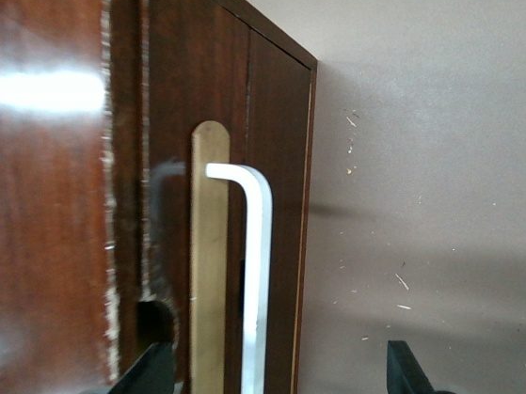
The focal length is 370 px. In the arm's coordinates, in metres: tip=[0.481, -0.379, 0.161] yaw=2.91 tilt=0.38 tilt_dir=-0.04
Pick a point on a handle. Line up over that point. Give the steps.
Handle: pixel (254, 289)
Going straight down, the gripper lands at: (364, 258)
Gap right in the image: about -0.019 m
Gap up in the image: about 0.025 m (measured parallel to the ground, though from here the point appears below the landing spot)
Image right, in the arm's axes = (cos(yaw), sin(yaw)) = (cos(2.91), sin(2.91)) = (-0.973, 0.230)
Image up, in the arm's axes = (-sin(yaw), cos(yaw)) = (-0.230, -0.973)
Move = gap right * image right + gap up * image up = -0.019 * (-0.973, 0.230) + 0.025 * (-0.230, -0.973) = (0.013, -0.029) m
Goal = tip + move = (0.481, -0.379) + (0.013, -0.029) = (0.494, -0.408) m
Length of the move = sqrt(0.013^2 + (-0.029)^2) = 0.032 m
Lined up already (within 0.02 m)? 0.032 >= 0.02, so no
